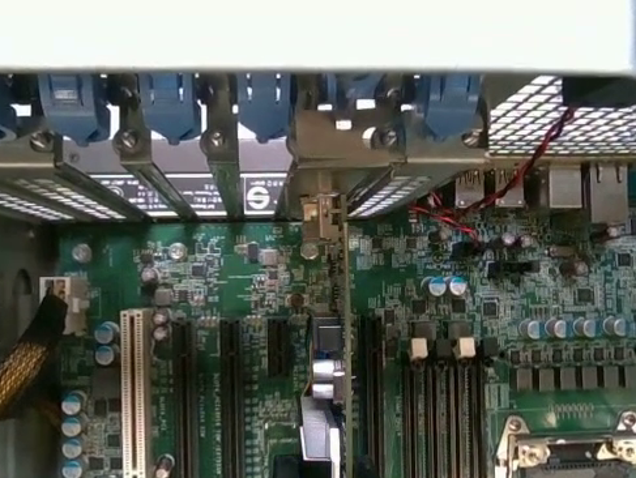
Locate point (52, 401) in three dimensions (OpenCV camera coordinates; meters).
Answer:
(-0.114, 0.070, 0.208)

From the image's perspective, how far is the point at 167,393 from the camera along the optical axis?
0.218 meters

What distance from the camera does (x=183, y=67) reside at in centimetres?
7.9

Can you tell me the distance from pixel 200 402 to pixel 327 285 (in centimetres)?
7.7

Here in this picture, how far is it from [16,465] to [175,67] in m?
0.181

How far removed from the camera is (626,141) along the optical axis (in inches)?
7.63

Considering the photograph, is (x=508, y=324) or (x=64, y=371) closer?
(x=64, y=371)

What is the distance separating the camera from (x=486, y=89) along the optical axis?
4.85 inches

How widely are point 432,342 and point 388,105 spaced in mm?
131

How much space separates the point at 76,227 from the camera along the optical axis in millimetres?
222

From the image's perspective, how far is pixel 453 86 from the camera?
0.368 feet

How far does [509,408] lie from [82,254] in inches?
8.10

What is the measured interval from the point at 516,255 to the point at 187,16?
0.203m

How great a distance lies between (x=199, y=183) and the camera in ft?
0.499

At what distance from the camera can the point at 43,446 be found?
20.3 cm

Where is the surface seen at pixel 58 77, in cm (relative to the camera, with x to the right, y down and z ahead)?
(-5.3, -3.3, 10.2)

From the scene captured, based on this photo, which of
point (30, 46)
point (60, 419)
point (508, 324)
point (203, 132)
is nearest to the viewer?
point (30, 46)

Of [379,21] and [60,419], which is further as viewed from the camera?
[60,419]

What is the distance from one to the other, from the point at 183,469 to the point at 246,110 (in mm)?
171

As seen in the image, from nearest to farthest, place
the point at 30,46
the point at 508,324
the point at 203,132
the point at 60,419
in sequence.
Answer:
1. the point at 30,46
2. the point at 203,132
3. the point at 60,419
4. the point at 508,324

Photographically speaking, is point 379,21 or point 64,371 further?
point 64,371

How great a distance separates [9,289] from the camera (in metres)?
0.189

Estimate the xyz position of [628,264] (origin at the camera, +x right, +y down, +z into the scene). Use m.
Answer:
(0.147, 0.012, 0.251)
